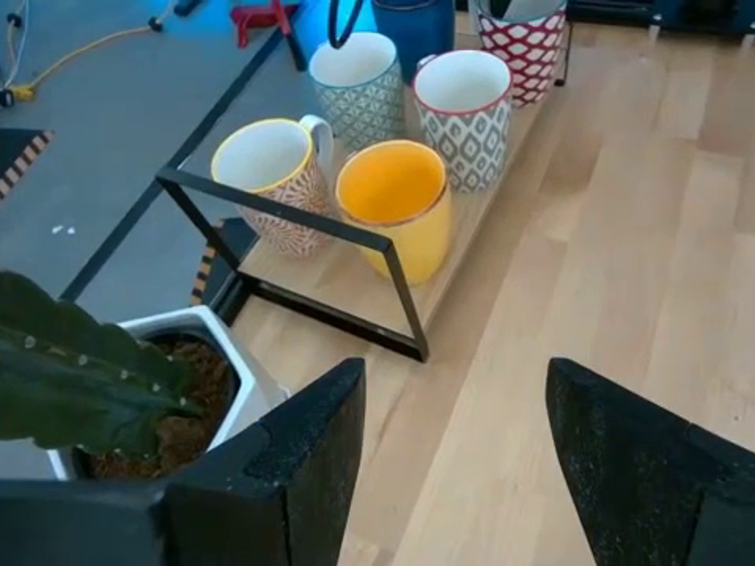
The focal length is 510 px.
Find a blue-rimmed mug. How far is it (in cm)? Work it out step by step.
Location: (356, 76)
Edge pixels: (321, 104), (400, 77)
Span in the image = √((400 - 321)² + (104 - 77)²) = 83 px
Actual span ≈ 7.6 cm
Distance = focal length × actual span / span in the image = 510 × 7.6 / 83 = 46.7 cm
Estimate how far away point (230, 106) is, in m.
2.149
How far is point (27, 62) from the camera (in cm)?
263.5
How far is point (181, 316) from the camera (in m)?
0.358
